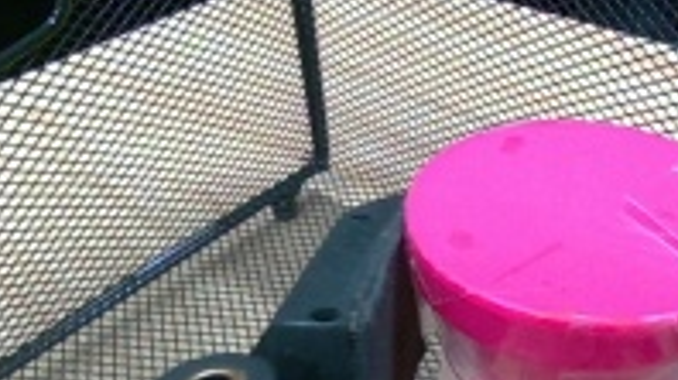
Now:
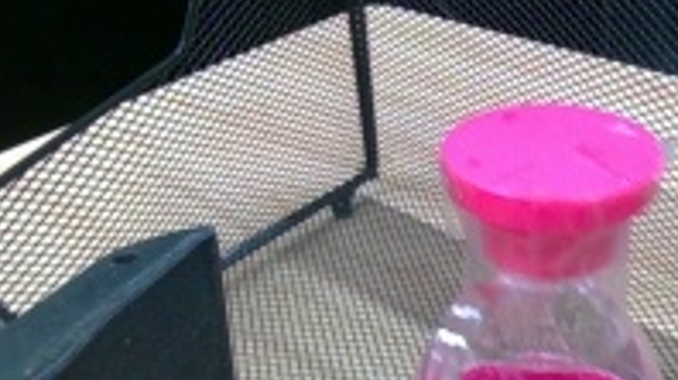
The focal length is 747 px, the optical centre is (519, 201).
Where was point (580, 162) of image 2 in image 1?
[636, 239]
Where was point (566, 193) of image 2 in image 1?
[623, 304]
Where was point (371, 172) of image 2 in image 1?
[320, 163]
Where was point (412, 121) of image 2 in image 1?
[367, 95]
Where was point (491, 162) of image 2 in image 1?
[493, 239]
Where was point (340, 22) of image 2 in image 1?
out of view
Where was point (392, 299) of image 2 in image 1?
hidden
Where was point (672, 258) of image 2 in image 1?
out of view
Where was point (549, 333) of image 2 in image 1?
out of view
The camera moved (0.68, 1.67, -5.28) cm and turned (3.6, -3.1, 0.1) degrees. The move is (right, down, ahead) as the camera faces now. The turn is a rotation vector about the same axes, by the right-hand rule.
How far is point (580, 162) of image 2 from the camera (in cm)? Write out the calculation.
In image 1: (636, 239)
Lens distortion: small
Corrected for the turn = (636, 239) rotated by (-3.6, 3.1, -0.1) degrees = (679, 287)
Shift in y = 287 − 162 = 125 px
Pixels from centre = 287 − 201 = 86 px
Depth = (focal length × move down − pixels from centre × move ahead) / shift = (747 × 1.67 − 86 × (-5.28)) / 125 = (1247.49 − (-454.08)) / 125 = 1701.57 / 125 = 13.6 cm
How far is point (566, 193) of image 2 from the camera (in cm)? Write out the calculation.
In image 1: (623, 304)
Lens distortion: small
Corrected for the turn = (623, 304) rotated by (-3.6, 3.1, -0.1) degrees = (666, 353)
Shift in y = 353 − 193 = 160 px
Pixels from centre = 353 − 201 = 152 px
Depth = (focal length × move down − pixels from centre × move ahead) / shift = (747 × 1.67 − 152 × (-5.28)) / 160 = (1247.49 − (-802.56)) / 160 = 2050.05 / 160 = 12.8 cm
